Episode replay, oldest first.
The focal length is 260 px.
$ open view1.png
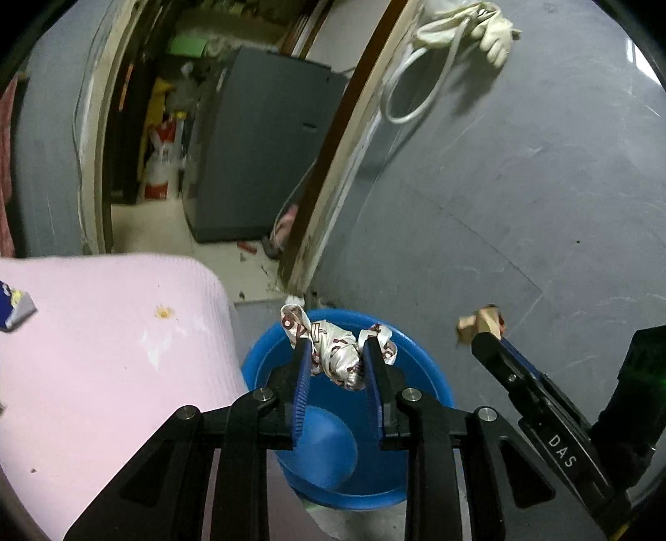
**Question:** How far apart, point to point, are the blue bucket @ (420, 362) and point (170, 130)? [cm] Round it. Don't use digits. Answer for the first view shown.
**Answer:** One hundred fifty-two centimetres

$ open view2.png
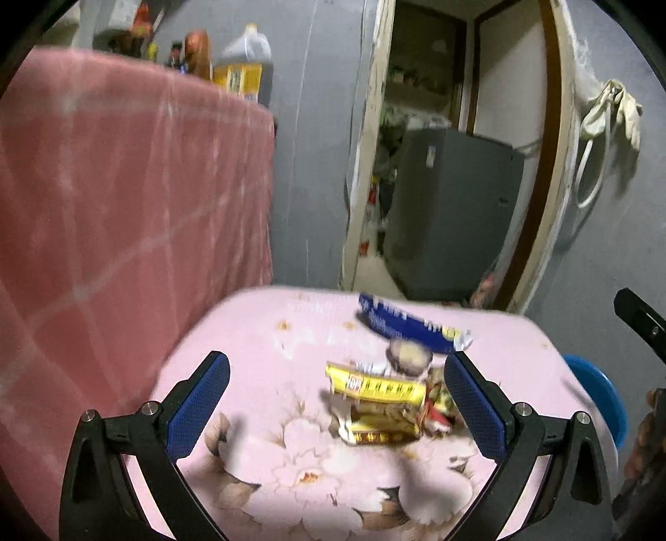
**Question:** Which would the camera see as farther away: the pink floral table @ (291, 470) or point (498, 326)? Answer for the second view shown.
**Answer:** Point (498, 326)

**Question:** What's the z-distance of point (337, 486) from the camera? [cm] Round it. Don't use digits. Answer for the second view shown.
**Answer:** Twelve centimetres

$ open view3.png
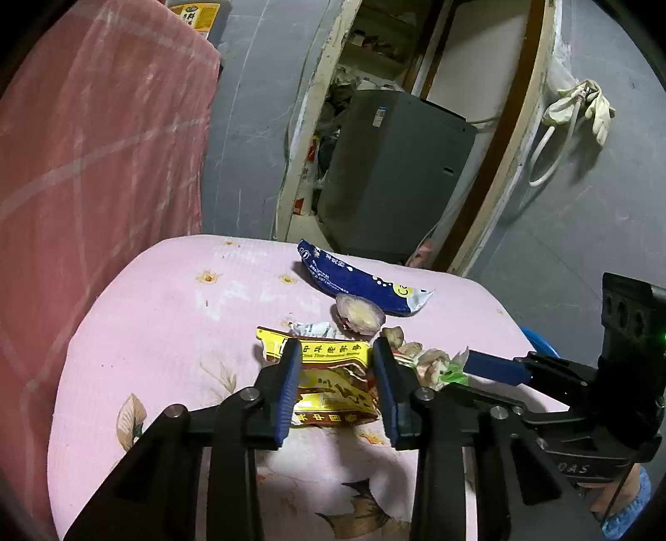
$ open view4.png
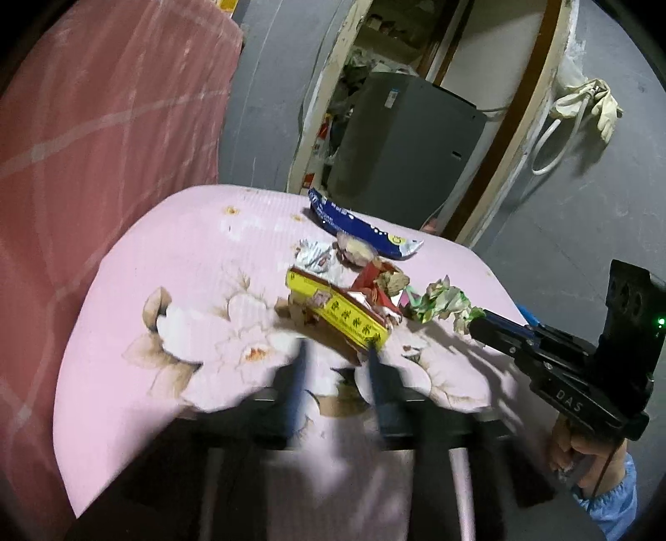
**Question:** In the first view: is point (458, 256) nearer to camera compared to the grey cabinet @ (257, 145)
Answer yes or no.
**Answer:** Yes

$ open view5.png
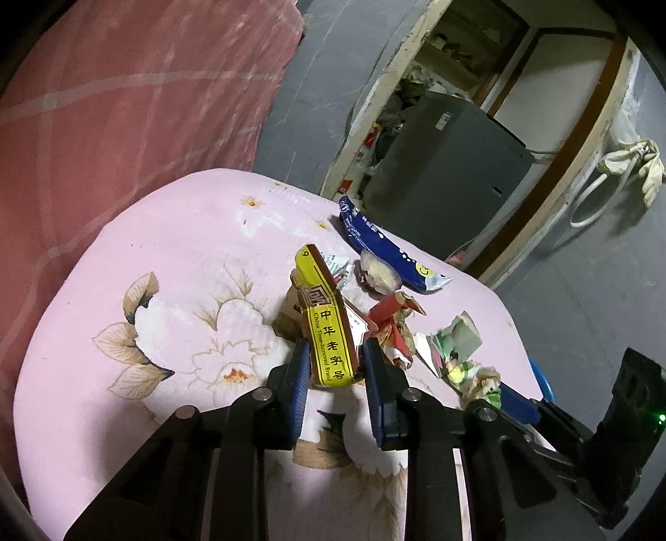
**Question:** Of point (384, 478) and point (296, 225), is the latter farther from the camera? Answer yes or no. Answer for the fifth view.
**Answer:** Yes

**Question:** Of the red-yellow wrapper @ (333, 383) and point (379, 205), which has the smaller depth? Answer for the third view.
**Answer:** The red-yellow wrapper @ (333, 383)

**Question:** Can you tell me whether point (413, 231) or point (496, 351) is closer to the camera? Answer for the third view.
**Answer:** Point (496, 351)

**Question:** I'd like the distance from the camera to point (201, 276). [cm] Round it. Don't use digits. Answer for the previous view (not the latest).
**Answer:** Fifteen centimetres

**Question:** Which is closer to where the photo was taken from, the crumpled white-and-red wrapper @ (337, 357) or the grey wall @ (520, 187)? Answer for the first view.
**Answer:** The crumpled white-and-red wrapper

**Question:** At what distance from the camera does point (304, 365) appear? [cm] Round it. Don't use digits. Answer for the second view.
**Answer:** Twenty-one centimetres

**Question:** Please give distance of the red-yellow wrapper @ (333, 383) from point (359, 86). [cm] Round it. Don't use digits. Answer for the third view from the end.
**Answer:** One hundred eighty-eight centimetres

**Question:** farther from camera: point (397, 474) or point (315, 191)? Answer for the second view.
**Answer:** Point (315, 191)

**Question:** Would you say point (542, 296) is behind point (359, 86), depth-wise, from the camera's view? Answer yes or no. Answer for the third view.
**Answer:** No

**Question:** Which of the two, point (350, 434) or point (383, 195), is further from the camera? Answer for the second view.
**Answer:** Point (383, 195)

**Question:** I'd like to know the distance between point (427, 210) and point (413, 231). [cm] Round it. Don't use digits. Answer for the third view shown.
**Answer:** Thirteen centimetres

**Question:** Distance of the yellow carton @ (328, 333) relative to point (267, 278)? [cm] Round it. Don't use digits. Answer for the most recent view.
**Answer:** Seven centimetres

